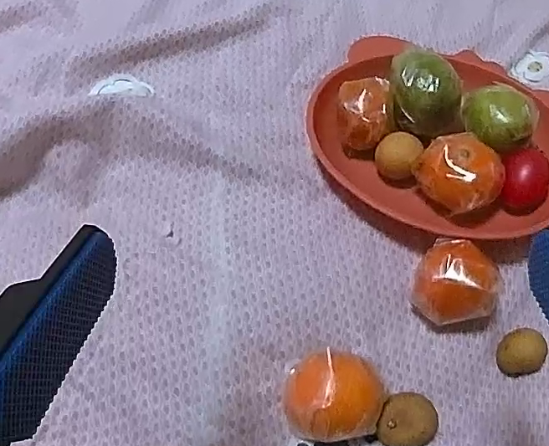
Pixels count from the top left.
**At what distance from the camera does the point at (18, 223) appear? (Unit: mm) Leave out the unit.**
239

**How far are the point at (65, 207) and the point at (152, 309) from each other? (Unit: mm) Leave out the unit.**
73

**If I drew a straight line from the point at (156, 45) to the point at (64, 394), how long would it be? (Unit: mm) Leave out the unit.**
196

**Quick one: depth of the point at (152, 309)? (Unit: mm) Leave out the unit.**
219

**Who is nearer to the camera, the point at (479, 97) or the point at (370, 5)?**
point at (479, 97)

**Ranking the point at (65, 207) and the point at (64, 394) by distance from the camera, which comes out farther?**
point at (65, 207)

